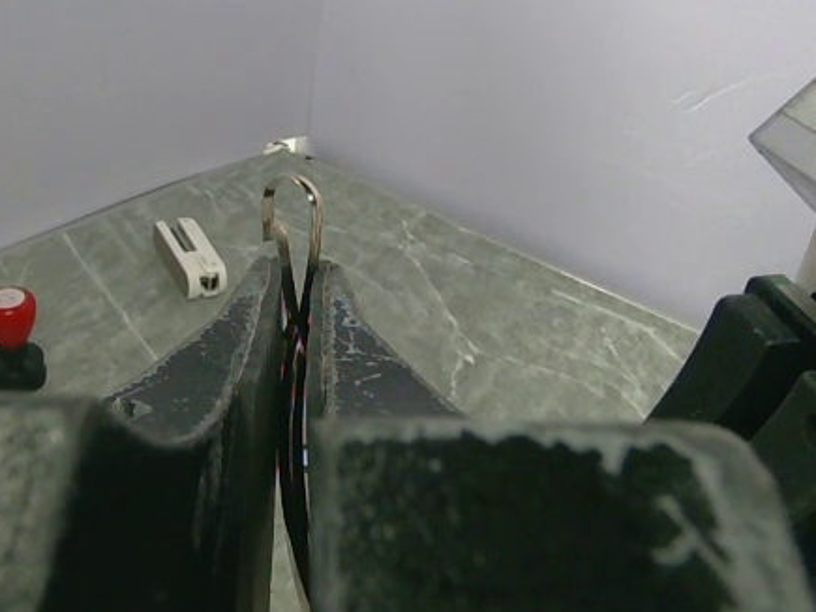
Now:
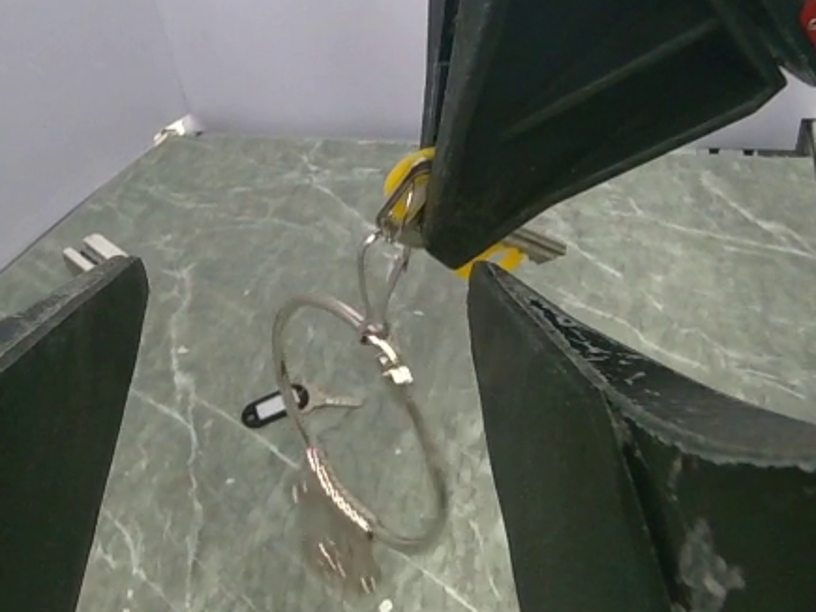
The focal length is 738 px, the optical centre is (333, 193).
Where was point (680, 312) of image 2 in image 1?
hidden
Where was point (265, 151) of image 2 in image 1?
[368, 201]
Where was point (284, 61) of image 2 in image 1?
[417, 124]
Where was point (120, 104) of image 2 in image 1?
[252, 104]
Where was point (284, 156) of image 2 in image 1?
[385, 213]
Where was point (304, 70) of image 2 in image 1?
[433, 140]
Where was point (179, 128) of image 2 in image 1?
[291, 145]
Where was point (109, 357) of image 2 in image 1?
on the gripper
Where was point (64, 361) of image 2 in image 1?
on the gripper
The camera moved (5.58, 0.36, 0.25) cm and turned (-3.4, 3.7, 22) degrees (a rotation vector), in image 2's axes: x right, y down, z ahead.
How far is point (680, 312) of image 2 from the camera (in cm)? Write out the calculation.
Match in image 1: hidden, so can't triangulate
Estimated depth ≈ 51.1 cm
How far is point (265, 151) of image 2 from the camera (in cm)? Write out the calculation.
Match in image 1: (368, 201)
Lens distortion: small
With the camera's turn undone = (368, 201) rotated by (3.4, -3.7, -22) degrees = (314, 154)
Parallax in x = 314 - 265 = 49 px
Pixels from centre = 314 - 333 = -19 px
Depth = (focal length × move right - pixels from centre × move ahead) / parallax = (738 × 5.58 - (-19) × 0.25) / 49 = (4118.04 - (-4.75)) / 49 = 4122.79 / 49 = 84.1 cm
